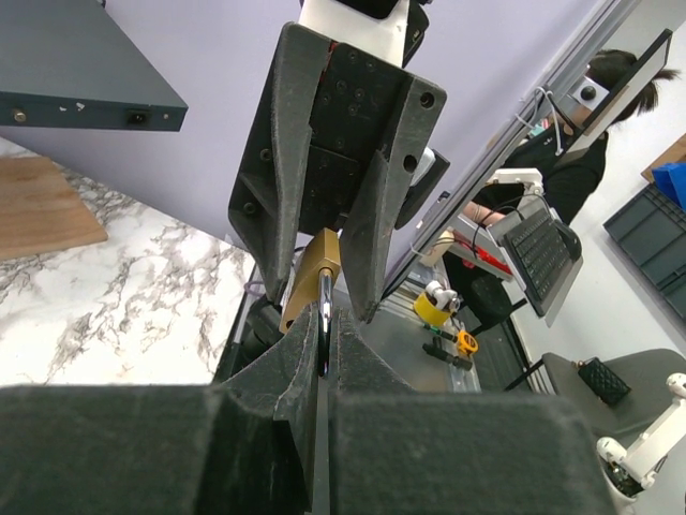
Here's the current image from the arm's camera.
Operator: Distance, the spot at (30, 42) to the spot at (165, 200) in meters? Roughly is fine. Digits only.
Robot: 0.43
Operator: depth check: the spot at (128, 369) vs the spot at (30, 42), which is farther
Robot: spot at (128, 369)
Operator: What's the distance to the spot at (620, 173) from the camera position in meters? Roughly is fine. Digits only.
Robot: 2.67
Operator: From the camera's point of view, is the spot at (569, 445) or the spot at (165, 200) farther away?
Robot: spot at (165, 200)
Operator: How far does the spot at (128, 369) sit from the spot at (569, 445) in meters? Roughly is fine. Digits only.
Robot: 0.68
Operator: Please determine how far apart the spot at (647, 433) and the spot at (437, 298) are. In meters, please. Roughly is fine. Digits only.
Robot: 0.54
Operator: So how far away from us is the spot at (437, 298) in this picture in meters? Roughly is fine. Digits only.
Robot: 1.07
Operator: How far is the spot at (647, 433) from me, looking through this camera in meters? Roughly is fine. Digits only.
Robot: 0.92
